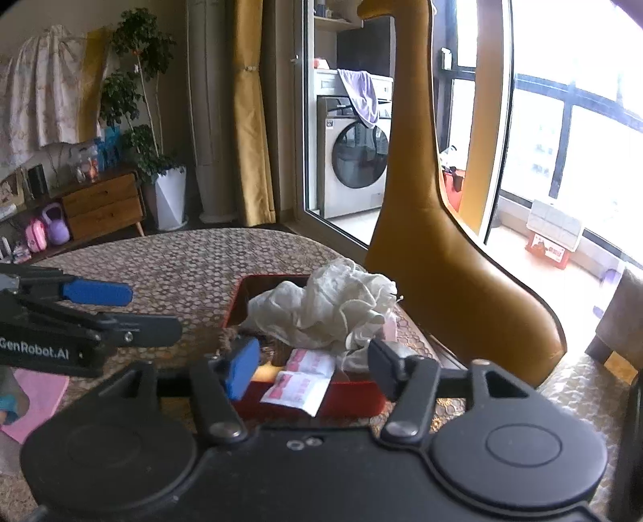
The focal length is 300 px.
> Compute the norm of the vector from the surface at (326, 237) to the surface at (373, 58). Measure in feet.
roughly 4.8ft
> Which is farther out, the surface at (417, 342) or the surface at (125, 63)?
the surface at (125, 63)
> Along the viewing direction, how far away is the surface at (326, 237)? Measure in feet.
roughly 5.1ft
> Distance of the surface at (233, 115) from the lens? Measure in feet.
roughly 4.7ft
